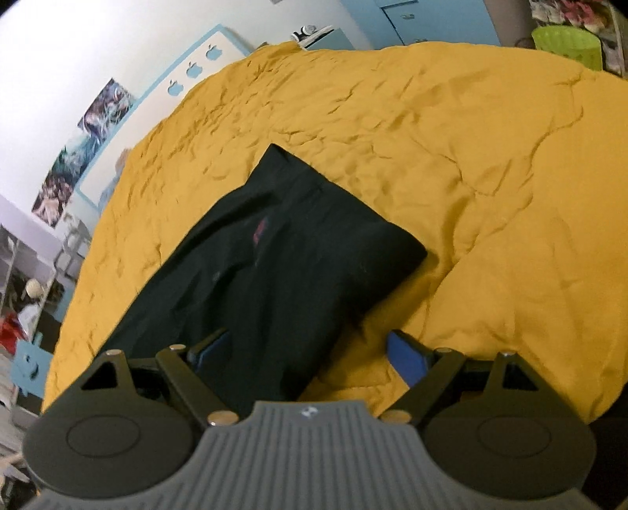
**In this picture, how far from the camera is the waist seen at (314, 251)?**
20 centimetres

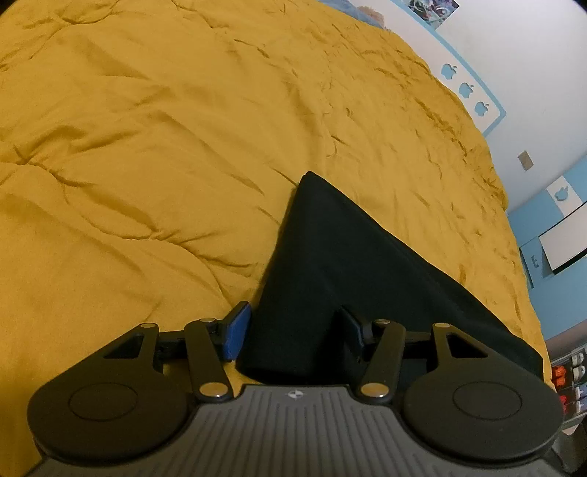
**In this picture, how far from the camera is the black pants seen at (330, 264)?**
17 centimetres

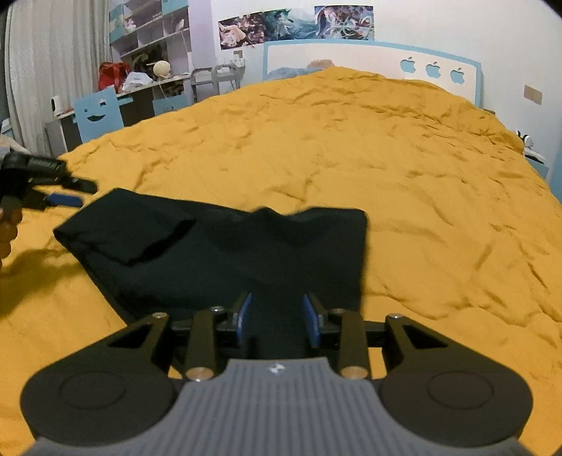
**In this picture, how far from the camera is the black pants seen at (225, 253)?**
29 centimetres

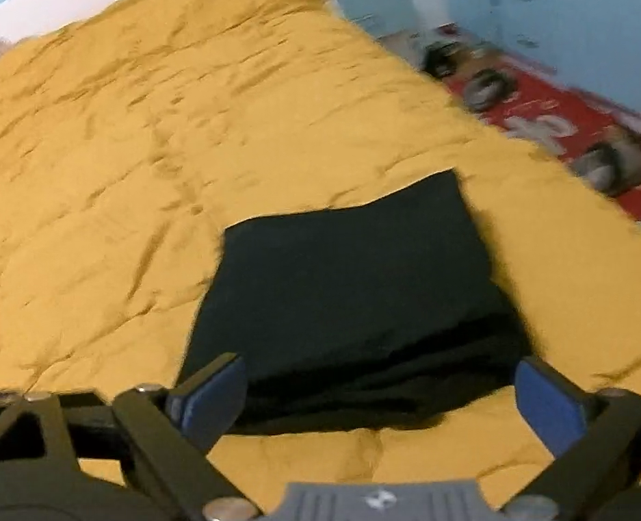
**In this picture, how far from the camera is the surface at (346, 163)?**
62 centimetres

